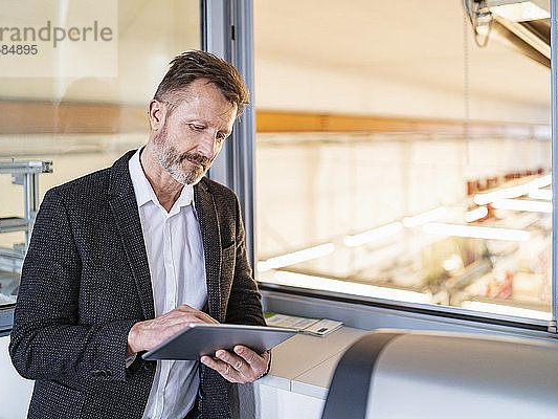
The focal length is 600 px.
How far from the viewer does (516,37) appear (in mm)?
1737

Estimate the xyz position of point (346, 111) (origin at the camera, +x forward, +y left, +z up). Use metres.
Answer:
(2.25, -0.25, 0.37)

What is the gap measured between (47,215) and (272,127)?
1.21 metres

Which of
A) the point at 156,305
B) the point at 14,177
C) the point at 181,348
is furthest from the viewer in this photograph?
the point at 14,177

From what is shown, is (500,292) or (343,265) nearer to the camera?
(500,292)

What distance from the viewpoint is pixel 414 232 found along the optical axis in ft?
6.75

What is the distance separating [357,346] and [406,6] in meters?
1.54

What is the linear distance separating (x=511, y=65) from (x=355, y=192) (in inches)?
28.9

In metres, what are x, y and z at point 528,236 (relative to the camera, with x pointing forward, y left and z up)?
(1.74, -0.72, -0.08)

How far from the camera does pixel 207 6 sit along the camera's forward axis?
224 centimetres

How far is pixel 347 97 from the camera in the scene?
7.34ft

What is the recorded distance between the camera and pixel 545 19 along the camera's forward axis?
5.36 feet

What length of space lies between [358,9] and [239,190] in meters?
0.79

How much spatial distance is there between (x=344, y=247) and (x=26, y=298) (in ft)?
4.22

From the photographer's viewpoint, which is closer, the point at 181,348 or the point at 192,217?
the point at 181,348

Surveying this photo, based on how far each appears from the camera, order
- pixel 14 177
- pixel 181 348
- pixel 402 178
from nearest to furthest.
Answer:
pixel 181 348, pixel 14 177, pixel 402 178

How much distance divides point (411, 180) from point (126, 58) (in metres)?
1.06

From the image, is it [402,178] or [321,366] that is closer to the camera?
[321,366]

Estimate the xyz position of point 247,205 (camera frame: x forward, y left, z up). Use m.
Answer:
(2.31, 0.12, 0.01)

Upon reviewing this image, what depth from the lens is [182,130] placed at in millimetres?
1469

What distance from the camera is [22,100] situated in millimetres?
1763

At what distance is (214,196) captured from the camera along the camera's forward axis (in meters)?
1.72

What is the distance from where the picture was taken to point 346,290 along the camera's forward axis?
2.15 meters
